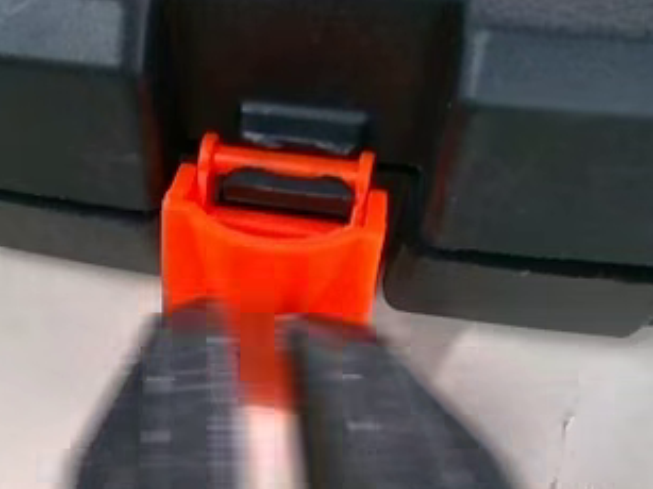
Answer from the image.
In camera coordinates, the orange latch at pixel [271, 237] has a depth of 106 millimeters.
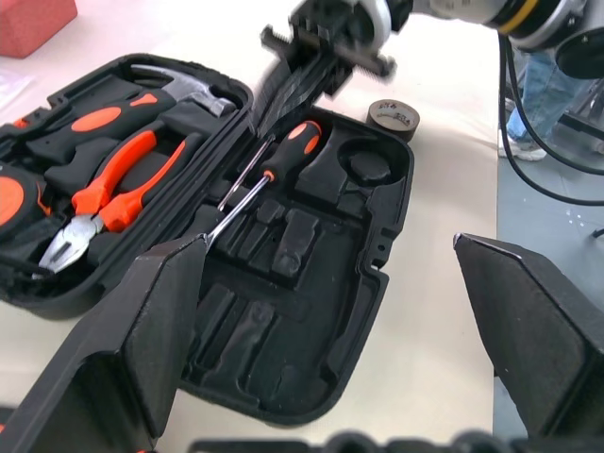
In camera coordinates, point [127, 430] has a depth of 65 millimeters.
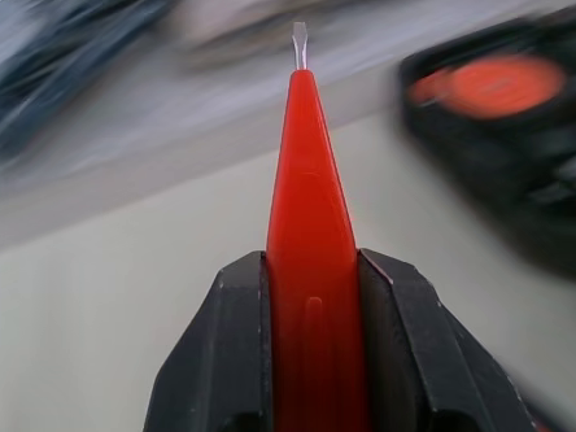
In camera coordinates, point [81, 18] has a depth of 317 millimeters.
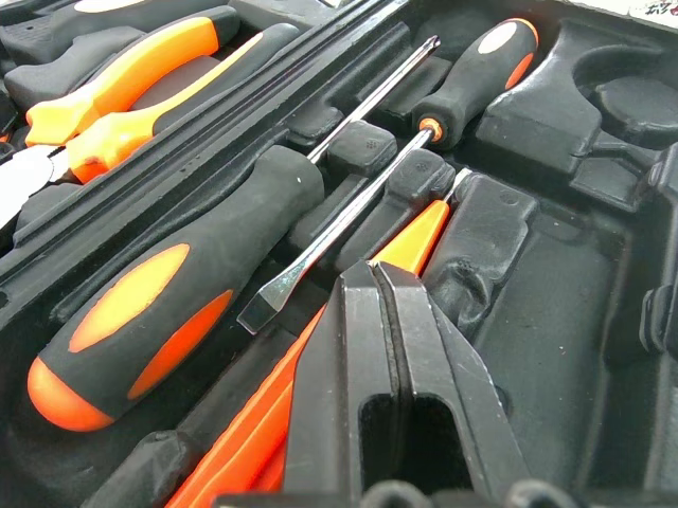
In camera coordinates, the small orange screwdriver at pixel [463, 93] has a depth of 144 millimeters.
